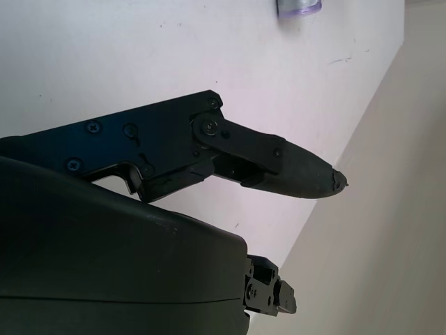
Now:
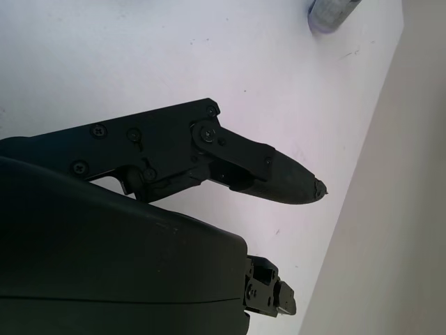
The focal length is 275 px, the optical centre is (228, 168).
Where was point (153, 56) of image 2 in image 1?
[120, 33]
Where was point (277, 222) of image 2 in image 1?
[242, 216]
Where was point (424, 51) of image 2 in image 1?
[419, 66]
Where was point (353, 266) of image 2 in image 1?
[317, 269]
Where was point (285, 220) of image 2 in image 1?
[251, 216]
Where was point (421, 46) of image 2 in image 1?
[417, 61]
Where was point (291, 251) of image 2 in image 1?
[255, 247]
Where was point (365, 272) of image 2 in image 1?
[328, 276]
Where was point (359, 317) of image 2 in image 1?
[315, 318]
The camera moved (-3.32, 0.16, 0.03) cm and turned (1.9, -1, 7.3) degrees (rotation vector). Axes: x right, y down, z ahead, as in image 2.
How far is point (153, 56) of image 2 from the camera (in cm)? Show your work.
In image 1: (120, 33)
Lens distortion: small
Corrected for the turn = (120, 33) rotated by (-1.9, 1, -7.3) degrees = (112, 59)
Shift in x = 112 - 153 = -41 px
Pixels from centre = 112 - 228 = -116 px
Depth = (focal length * move right - pixels from centre * move ahead) / shift = (275 * (-3.32) - (-116) * 0.03) / (-41) = (-913 - (-3.48)) / (-41) = -909.52 / (-41) = 22.2 cm
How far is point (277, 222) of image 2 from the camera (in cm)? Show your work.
In image 1: (242, 216)
Lens distortion: small
Corrected for the turn = (242, 216) rotated by (-1.9, 1, -7.3) degrees = (254, 223)
Shift in x = 254 - 277 = -23 px
Pixels from centre = 254 - 228 = 26 px
Depth = (focal length * move right - pixels from centre * move ahead) / shift = (275 * (-3.32) - 26 * 0.03) / (-23) = (-913 - 0.78) / (-23) = -913.78 / (-23) = 39.7 cm
